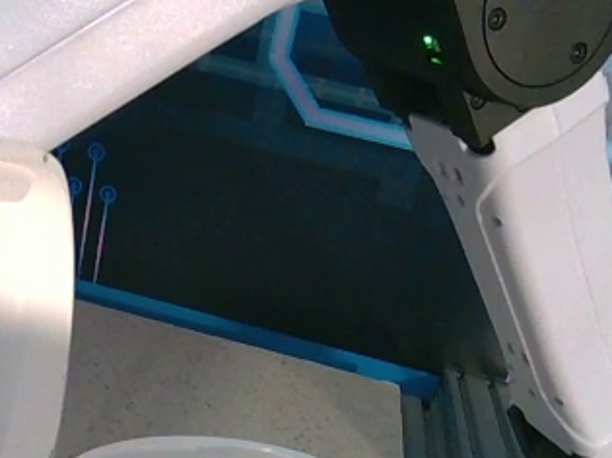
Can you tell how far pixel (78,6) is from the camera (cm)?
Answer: Somewhere near 20.8 cm.
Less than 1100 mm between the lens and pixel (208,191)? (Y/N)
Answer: Y.
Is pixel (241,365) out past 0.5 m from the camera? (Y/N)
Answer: Y.
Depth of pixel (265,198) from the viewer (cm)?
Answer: Approximately 73.5 cm.
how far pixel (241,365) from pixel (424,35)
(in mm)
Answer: Around 447 mm.
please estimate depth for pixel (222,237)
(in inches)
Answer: 29.4 in.
